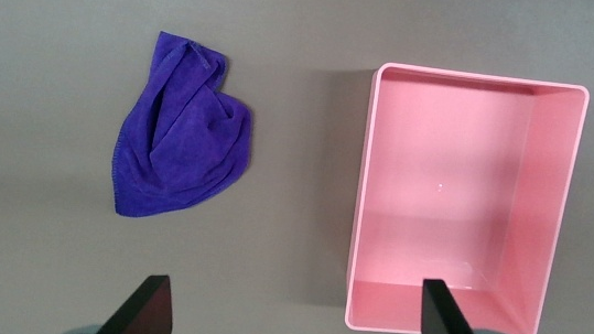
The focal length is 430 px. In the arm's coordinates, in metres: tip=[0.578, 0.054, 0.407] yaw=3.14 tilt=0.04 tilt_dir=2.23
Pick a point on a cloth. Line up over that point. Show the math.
Cloth: at (183, 147)
Spot straight below the gripper: (309, 130)
Error right in the picture: about -0.161 m
Error up in the picture: about -0.013 m
Picture right, in the arm's axes = (cos(yaw), sin(yaw)) = (cos(3.14), sin(3.14)) = (-1.000, 0.002)
Picture up, in the arm's axes = (-sin(yaw), cos(yaw)) = (-0.002, -1.000)
Move = error right * picture right + error up * picture up = -0.161 * (-1.000, 0.002) + (-0.013) * (-0.002, -1.000) = (0.161, 0.013) m
New position = tip + move = (0.578, 0.054) + (0.161, 0.013) = (0.739, 0.067) m
Distance to move = sqrt(0.161^2 + 0.013^2) = 0.162 m
Lined up before the move (within 0.02 m)? 0.162 >= 0.02, so no
